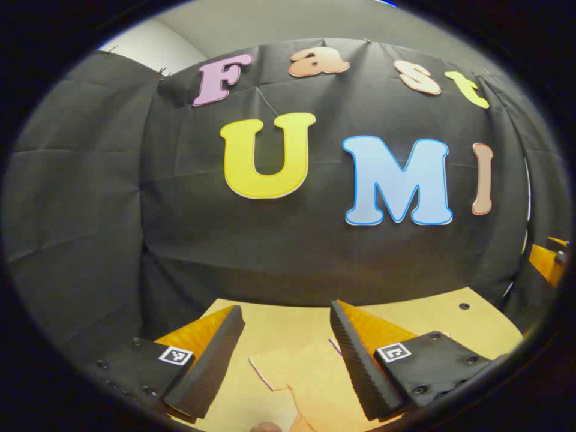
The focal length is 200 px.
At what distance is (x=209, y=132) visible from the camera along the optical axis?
0.707 meters

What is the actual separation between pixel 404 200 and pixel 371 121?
1.172ft

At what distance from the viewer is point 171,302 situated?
2.221 ft

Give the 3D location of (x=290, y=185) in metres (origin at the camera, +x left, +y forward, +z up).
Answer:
(-0.007, 0.615, 0.113)

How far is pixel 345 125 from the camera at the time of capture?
0.611 m

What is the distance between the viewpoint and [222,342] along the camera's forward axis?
3.43 inches

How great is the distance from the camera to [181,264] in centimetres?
66.6

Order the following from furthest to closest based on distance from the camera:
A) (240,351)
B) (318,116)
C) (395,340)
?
1. (318,116)
2. (240,351)
3. (395,340)

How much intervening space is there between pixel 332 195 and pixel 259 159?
0.301 metres

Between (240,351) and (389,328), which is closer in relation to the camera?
(389,328)

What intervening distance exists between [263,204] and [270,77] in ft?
2.427

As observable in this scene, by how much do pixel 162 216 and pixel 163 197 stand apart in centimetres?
9.7

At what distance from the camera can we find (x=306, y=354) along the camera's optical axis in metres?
0.363

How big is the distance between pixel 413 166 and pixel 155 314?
4.439 feet

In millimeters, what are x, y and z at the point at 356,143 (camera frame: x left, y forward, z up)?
(-237, 586, 287)

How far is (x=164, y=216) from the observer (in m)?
0.699

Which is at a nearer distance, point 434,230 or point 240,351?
point 240,351

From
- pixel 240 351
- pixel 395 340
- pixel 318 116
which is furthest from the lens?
pixel 318 116

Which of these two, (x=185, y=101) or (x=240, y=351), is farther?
(x=185, y=101)

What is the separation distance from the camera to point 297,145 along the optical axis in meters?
0.629

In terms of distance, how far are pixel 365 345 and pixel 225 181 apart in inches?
27.19

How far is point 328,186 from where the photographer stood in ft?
1.974

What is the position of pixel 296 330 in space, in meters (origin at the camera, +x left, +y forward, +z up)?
(-0.026, 0.475, -0.389)
